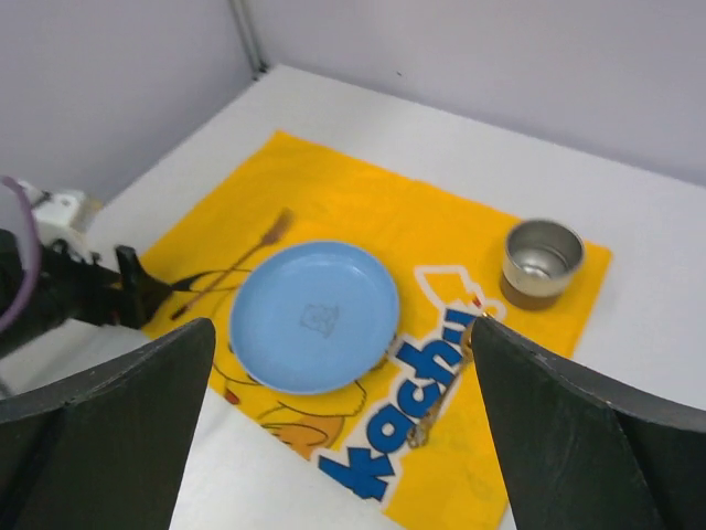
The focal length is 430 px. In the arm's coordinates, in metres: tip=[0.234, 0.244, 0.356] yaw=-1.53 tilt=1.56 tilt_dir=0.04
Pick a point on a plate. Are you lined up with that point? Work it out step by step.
Plate: pixel (314, 315)
Where the gripper would land if it went straight down: (391, 511)
Error right in the picture ≈ -0.077 m
Error up in the picture ≈ 0.211 m
Picture right, in the arm's axes = (cos(yaw), sin(yaw)) = (cos(-1.53), sin(-1.53)) = (0.041, -0.999)
Picture up, in the arm's axes = (-sin(yaw), cos(yaw)) = (0.999, 0.041)
Move = error right × picture right + error up × picture up = -0.077 × (0.041, -0.999) + 0.211 × (0.999, 0.041) = (0.208, 0.086) m
New position = tip + move = (0.234, 0.244) + (0.208, 0.086) = (0.442, 0.330) m
Distance to move = √(0.208² + 0.086²) = 0.225 m
Lined up (within 0.02 m)? 0.225 ≥ 0.02, so no
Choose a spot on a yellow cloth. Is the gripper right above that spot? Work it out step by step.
Yellow cloth: pixel (437, 240)
Where the gripper would land if it went straight down: (391, 511)
Error right in the picture ≈ 0.082 m
Error up in the picture ≈ 0.310 m
Picture right, in the arm's axes = (cos(yaw), sin(yaw)) = (cos(-1.53), sin(-1.53)) = (0.041, -0.999)
Picture up, in the arm's axes = (-sin(yaw), cos(yaw)) = (0.999, 0.041)
Move = error right × picture right + error up × picture up = 0.082 × (0.041, -0.999) + 0.310 × (0.999, 0.041) = (0.313, -0.069) m
New position = tip + move = (0.234, 0.244) + (0.313, -0.069) = (0.547, 0.175) m
Distance to move = √(0.313² + (-0.069)²) = 0.321 m
Lined up (within 0.02 m)? 0.321 ≥ 0.02, so no
